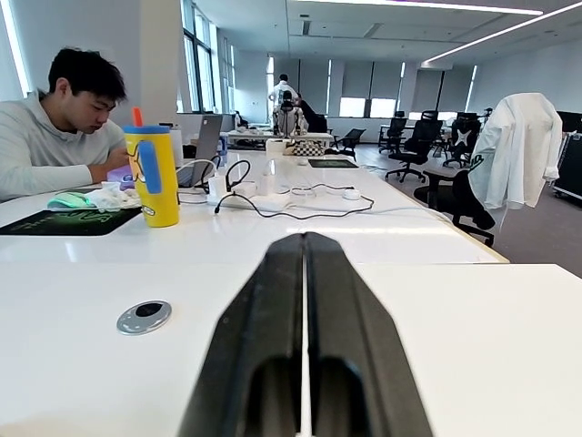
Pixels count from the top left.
From this vantage point, how far off is point [306, 151], in metres? Return JSON.
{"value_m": 1.817}
I'd like the distance from the camera to point [131, 184]. Measure in metres. Return JSON.
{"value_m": 0.771}
which is nearer, point [116, 337] or point [162, 128]
Return JSON.
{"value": "point [116, 337]"}
I want to know how far point [125, 191] is from the camera. Measure in metres. Return JSON.
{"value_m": 0.742}
Camera-to-point [484, 298] range, in metres? Return JSON.
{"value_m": 0.383}
What's the range from the camera to point [185, 314], in metres? Return JSON.
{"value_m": 0.340}
